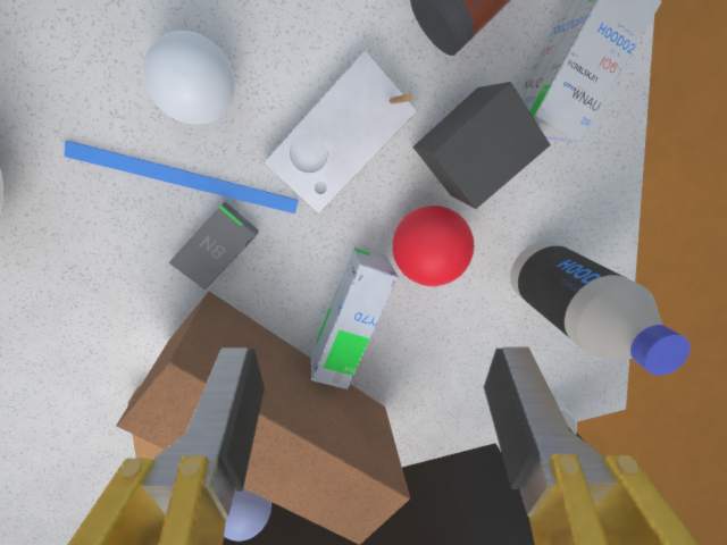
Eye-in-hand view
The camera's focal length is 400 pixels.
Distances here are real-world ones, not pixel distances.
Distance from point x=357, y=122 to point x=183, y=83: 12.0 centimeters
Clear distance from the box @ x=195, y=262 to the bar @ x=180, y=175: 0.4 centimeters
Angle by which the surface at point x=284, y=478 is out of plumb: 90 degrees
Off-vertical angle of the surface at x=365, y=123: 90 degrees
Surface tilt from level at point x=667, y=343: 1 degree
